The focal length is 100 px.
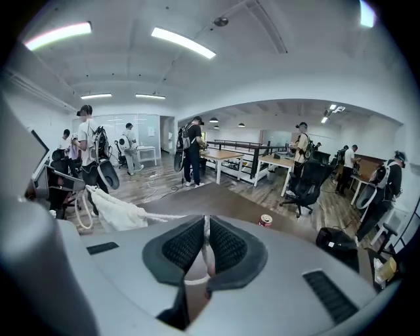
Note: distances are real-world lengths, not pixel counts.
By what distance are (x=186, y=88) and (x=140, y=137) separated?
319.5 cm

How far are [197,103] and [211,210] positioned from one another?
4314 mm

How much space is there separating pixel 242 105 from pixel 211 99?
1.242 meters

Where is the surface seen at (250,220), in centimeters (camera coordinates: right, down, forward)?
(21.0, 28.1, 44.3)

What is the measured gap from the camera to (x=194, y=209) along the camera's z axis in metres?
0.528

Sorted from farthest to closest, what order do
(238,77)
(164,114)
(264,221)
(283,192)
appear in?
1. (164,114)
2. (238,77)
3. (283,192)
4. (264,221)

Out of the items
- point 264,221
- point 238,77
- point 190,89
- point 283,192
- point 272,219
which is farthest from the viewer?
point 190,89

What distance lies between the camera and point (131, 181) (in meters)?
2.294

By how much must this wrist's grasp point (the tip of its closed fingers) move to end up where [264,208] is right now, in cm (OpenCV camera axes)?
(34.7, 20.8, 42.1)

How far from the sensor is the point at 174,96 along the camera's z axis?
446.5 centimetres

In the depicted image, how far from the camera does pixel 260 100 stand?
198.2 centimetres

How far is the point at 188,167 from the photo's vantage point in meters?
2.207

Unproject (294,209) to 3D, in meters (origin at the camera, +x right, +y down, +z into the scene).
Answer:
(1.637, 0.836, 1.456)

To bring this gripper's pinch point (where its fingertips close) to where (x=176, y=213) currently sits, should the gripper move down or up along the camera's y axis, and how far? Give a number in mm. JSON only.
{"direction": "down", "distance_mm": 204}

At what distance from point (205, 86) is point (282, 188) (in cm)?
430.9

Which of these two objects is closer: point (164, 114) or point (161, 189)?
point (161, 189)

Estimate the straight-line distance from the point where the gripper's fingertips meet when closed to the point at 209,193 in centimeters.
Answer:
60.8

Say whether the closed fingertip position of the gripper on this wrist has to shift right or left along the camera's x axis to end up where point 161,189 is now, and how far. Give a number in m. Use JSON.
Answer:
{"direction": "left", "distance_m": 1.061}

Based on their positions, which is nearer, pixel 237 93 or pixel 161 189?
pixel 161 189

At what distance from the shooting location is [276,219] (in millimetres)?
426

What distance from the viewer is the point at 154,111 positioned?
164.87 inches

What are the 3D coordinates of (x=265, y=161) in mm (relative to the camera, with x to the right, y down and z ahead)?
(1284, -100, 2068)

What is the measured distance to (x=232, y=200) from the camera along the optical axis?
2.024ft

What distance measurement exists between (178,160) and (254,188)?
193.2cm

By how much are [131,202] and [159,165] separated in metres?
2.493

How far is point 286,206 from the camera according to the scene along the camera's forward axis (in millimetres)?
1573

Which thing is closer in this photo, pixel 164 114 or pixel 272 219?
pixel 272 219
